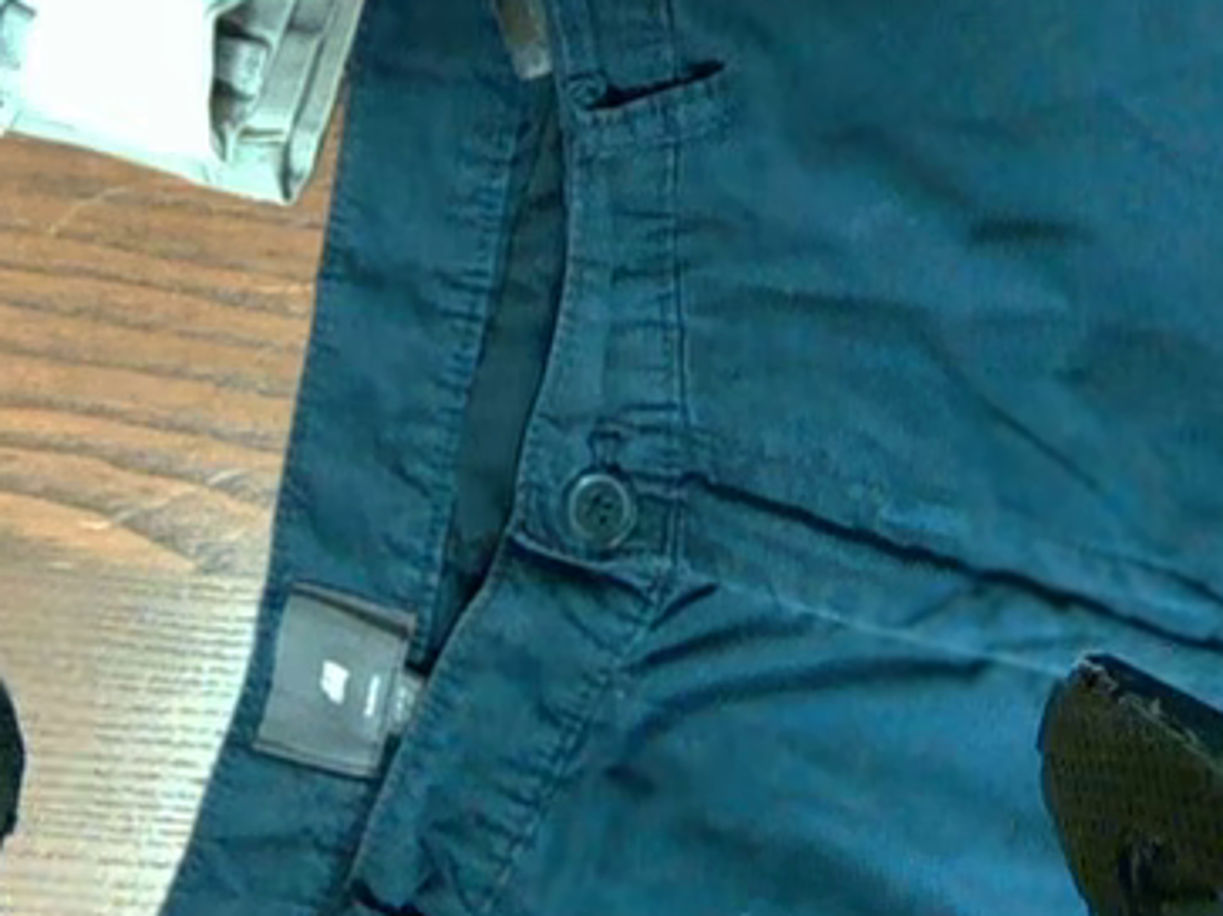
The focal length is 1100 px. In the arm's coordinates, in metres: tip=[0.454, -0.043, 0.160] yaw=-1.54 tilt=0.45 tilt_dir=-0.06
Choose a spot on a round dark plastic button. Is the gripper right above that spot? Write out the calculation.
Round dark plastic button: at (598, 500)
Going straight down, the gripper lands at: (497, 472)
Error right in the picture ≈ 0.024 m
Error up in the picture ≈ -0.007 m
Picture right, in the arm's axes = (cos(yaw), sin(yaw)) = (cos(-1.54), sin(-1.54)) = (0.031, -1.000)
Picture up, in the arm's axes = (-sin(yaw), cos(yaw)) = (1.000, 0.031)
Move = error right × picture right + error up × picture up = 0.024 × (0.031, -1.000) + (-0.007) × (1.000, 0.031) = (-0.006, -0.024) m
Target = tip + move = (0.454, -0.043) + (-0.006, -0.024) = (0.448, -0.067) m
Distance to move = √((-0.006)² + (-0.024)²) = 0.025 m
Lined up (within 0.02 m)? 0.025 ≥ 0.02, so no
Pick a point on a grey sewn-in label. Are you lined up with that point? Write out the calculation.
Grey sewn-in label: at (341, 698)
Going straight down, the gripper lands at: (497, 472)
Error right in the picture ≈ -0.037 m
Error up in the picture ≈ -0.055 m
Picture right, in the arm's axes = (cos(yaw), sin(yaw)) = (cos(-1.54), sin(-1.54)) = (0.031, -1.000)
Picture up, in the arm's axes = (-sin(yaw), cos(yaw)) = (1.000, 0.031)
Move = error right × picture right + error up × picture up = -0.037 × (0.031, -1.000) + (-0.055) × (1.000, 0.031) = (-0.056, 0.035) m
Target = tip + move = (0.454, -0.043) + (-0.056, 0.035) = (0.398, -0.008) m
Distance to move = √((-0.056)² + 0.035²) = 0.066 m
Lined up (within 0.02 m)? 0.066 ≥ 0.02, so no
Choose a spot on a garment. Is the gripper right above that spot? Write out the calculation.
Garment: at (955, 331)
Going straight down, the gripper lands at: (497, 472)
Error right in the picture ≈ 0.109 m
Error up in the picture ≈ 0.035 m
Picture right, in the arm's axes = (cos(yaw), sin(yaw)) = (cos(-1.54), sin(-1.54)) = (0.031, -1.000)
Picture up, in the arm's axes = (-sin(yaw), cos(yaw)) = (1.000, 0.031)
Move = error right × picture right + error up × picture up = 0.109 × (0.031, -1.000) + 0.035 × (1.000, 0.031) = (0.038, -0.108) m
Target = tip + move = (0.454, -0.043) + (0.038, -0.108) = (0.492, -0.151) m
Distance to move = √(0.038² + (-0.108)²) = 0.114 m
Lined up (within 0.02 m)? 0.114 ≥ 0.02, so no
